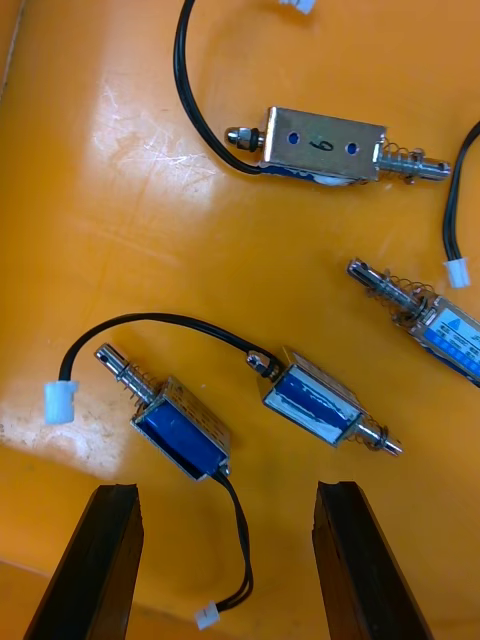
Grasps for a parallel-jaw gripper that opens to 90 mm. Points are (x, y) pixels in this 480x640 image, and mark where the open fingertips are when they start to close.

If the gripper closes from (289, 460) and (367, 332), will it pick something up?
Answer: Yes

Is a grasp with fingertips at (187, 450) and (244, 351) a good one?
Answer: No

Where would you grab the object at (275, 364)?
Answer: [[298, 450], [363, 349]]

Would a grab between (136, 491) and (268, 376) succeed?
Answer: No

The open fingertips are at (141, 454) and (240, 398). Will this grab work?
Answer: Yes

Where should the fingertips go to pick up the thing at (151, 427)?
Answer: [[178, 500], [180, 331]]

